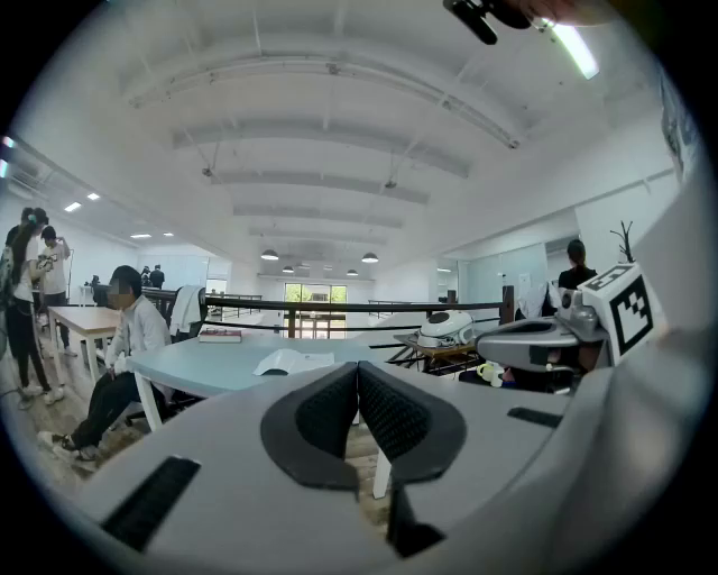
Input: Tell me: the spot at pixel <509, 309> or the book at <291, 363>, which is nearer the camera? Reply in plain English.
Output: Between the spot at pixel <509, 309> and the book at <291, 363>, the one that comes first in depth is the book at <291, 363>.
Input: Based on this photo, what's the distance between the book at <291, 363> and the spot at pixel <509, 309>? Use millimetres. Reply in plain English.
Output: The book at <291, 363> and the spot at pixel <509, 309> are 3061 millimetres apart.
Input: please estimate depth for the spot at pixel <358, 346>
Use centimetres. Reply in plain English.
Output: The camera is separated from the spot at pixel <358, 346> by 110.6 centimetres.
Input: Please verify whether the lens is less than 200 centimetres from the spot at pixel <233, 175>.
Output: no
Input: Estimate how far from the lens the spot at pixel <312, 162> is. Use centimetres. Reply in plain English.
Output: The spot at pixel <312, 162> has a depth from the camera of 308.9 centimetres.
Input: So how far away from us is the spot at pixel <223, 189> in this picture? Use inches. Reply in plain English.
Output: Looking through the camera, the spot at pixel <223, 189> is about 138.9 inches away.
